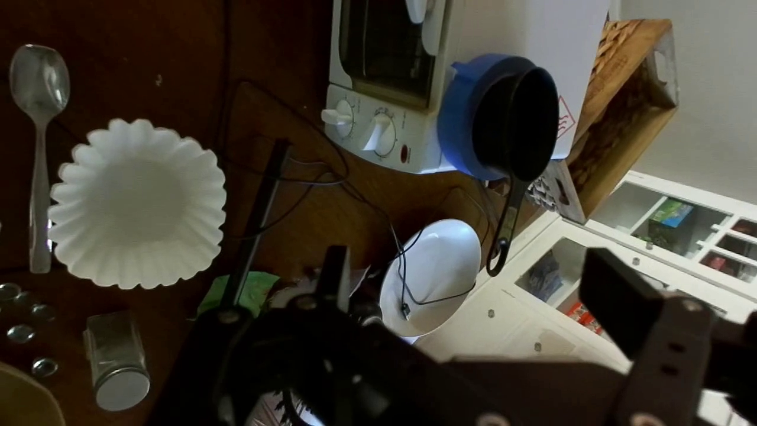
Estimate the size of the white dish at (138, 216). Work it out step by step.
True span ~ 15.5 cm
Edge pixels: (135, 286), (139, 120)
Span in the image = sqrt((139 - 135)**2 + (286 - 120)**2) = 166 px
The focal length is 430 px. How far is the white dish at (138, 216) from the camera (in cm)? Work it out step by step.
Distance from the camera = focal length * true span / span in the image = 430 * 15.5 / 166 = 40.2 cm
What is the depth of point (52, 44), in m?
0.36
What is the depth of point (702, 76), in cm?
170.4
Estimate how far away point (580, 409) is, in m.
0.08
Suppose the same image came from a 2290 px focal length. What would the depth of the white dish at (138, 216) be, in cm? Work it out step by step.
Distance from the camera = focal length * true span / span in the image = 2290 * 15.5 / 166 = 213.8 cm
